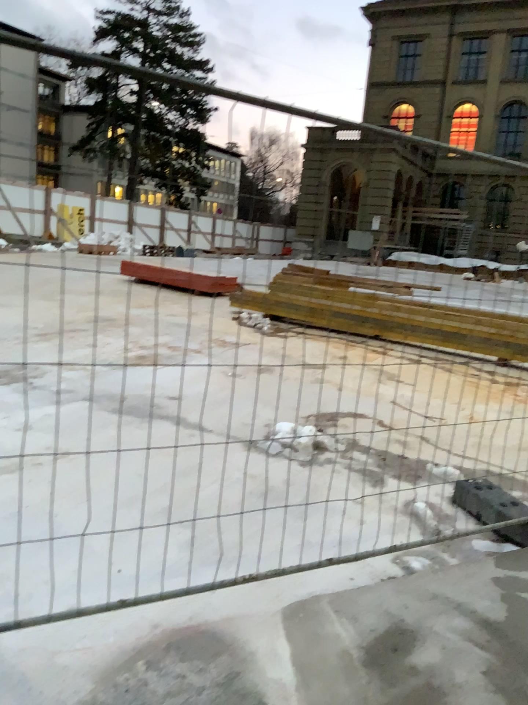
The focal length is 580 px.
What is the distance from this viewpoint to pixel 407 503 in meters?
3.54

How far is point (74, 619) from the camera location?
2.20 meters

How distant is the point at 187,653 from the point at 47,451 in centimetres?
194

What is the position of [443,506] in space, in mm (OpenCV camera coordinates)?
(1094, 984, 3555)

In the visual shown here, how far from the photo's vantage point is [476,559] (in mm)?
2959

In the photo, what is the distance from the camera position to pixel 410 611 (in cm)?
247

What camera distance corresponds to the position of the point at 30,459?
3566mm

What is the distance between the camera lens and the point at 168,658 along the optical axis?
2105 mm

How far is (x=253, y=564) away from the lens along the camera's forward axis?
2.59 m

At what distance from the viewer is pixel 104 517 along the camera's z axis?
2.89 m

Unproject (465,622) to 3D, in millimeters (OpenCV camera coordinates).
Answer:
(837, 1150, 2422)

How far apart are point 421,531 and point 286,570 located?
946 millimetres

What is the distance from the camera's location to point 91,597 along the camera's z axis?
2387 mm

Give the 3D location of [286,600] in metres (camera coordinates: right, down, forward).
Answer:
(0.10, 1.09, 2.49)
